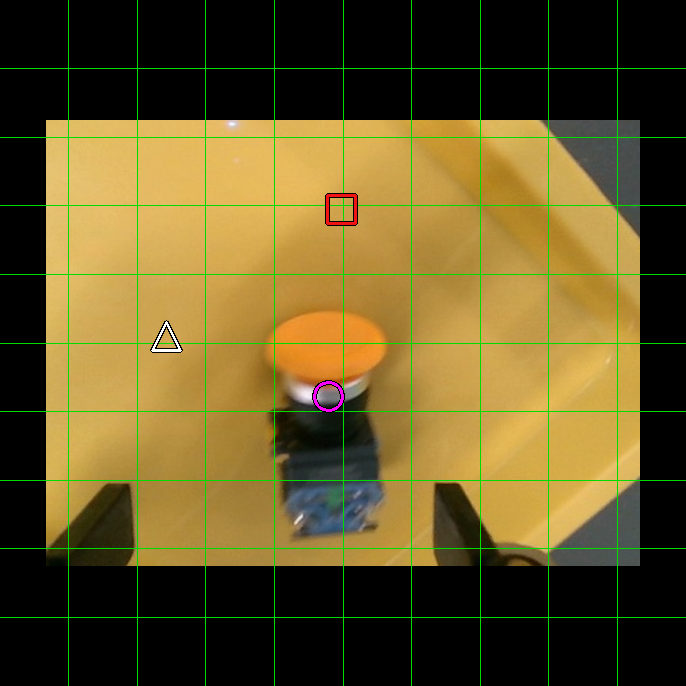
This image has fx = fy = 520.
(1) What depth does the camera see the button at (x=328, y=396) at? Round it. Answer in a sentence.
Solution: Measured from the camera, the button at (x=328, y=396) is 17 centimeters away.
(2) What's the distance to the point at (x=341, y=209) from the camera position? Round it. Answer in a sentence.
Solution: The camera sees the point at (x=341, y=209) at a depth of 18 centimeters.
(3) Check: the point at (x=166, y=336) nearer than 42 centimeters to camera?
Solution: yes
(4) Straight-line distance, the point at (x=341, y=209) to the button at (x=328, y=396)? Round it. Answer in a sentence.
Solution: The segment joining the point at (x=341, y=209) and the button at (x=328, y=396) has a length of 6 centimeters.
